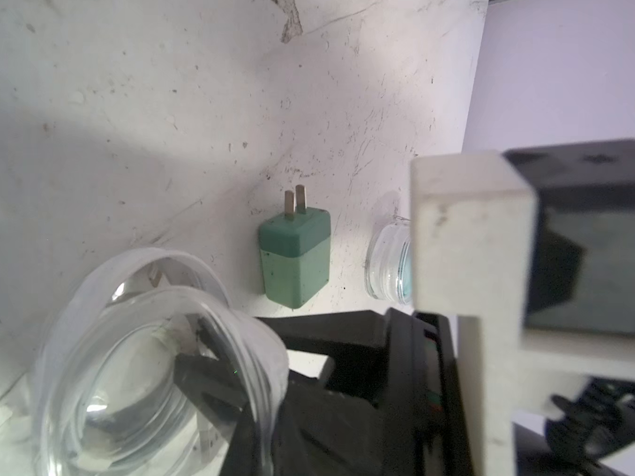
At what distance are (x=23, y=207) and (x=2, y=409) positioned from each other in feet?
0.196

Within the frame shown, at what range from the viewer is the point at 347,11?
0.730 feet

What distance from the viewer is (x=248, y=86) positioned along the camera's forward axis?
0.153 metres

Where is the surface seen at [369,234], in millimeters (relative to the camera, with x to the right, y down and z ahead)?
(49, -3, 324)

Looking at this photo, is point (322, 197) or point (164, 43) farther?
point (322, 197)

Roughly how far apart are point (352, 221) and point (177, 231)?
17.8 centimetres

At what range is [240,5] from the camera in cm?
14.1

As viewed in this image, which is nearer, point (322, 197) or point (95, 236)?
point (95, 236)

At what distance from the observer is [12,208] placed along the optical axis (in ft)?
0.262

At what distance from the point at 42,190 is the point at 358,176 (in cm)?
23.0

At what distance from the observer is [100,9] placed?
3.64 inches

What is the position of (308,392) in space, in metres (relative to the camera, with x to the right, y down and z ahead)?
(-0.004, 0.049, 0.108)

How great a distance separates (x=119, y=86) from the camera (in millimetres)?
101

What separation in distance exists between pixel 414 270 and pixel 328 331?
2.71 inches

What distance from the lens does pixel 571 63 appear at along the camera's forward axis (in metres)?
0.632

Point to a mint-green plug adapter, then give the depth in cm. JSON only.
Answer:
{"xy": [295, 260], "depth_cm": 16.7}

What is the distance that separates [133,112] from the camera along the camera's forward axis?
10.6 cm

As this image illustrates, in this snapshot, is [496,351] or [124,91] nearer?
[496,351]
